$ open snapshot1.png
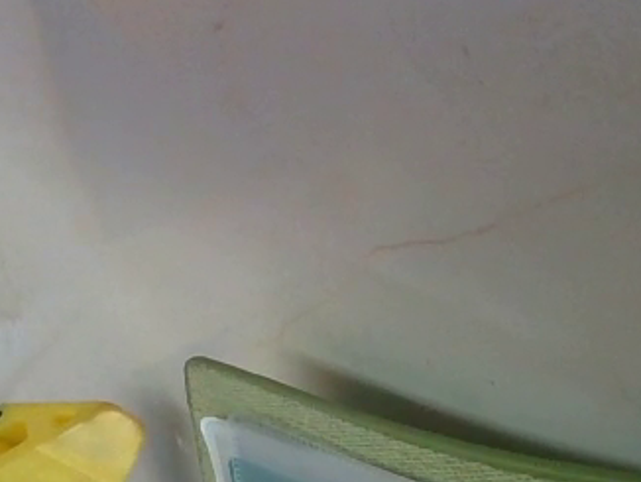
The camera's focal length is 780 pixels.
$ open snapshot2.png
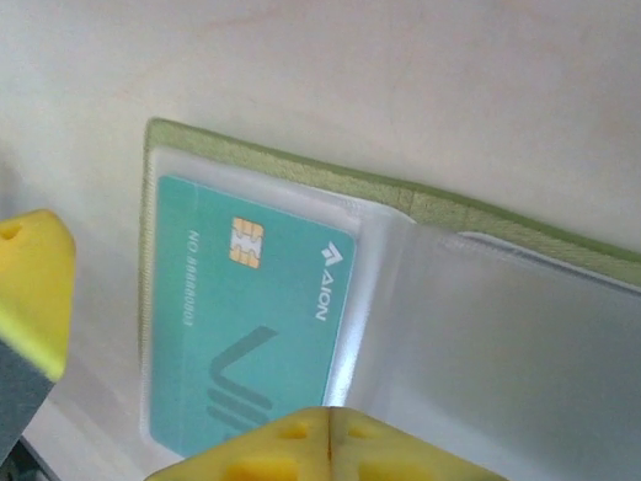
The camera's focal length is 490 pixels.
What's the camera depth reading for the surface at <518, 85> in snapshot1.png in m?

0.082 metres.

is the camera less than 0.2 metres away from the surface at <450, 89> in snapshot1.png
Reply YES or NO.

YES.

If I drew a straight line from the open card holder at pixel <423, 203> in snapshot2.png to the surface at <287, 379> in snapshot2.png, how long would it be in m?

My estimate is 0.055 metres.

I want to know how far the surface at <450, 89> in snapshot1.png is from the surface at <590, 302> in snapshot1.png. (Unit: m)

~0.028 metres

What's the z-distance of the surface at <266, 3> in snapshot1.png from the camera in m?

Roughly 0.112 metres from the viewpoint.

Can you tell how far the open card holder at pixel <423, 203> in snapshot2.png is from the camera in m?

Approximately 0.102 metres.

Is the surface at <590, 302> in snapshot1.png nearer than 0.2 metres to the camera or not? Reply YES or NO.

YES.

